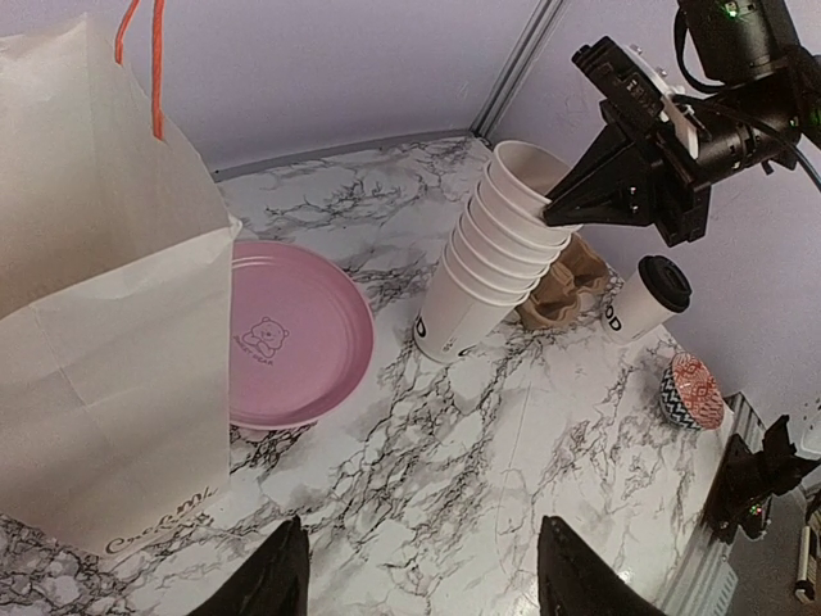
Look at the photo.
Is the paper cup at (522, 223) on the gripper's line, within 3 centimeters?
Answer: No
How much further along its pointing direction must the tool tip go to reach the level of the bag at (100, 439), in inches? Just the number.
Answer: 1
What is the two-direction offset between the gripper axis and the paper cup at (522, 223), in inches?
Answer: right: 3, then up: 1
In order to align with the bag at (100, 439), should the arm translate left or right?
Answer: left
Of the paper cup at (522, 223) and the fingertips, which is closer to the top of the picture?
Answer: The paper cup at (522, 223)
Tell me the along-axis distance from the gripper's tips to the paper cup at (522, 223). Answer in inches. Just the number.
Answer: 9
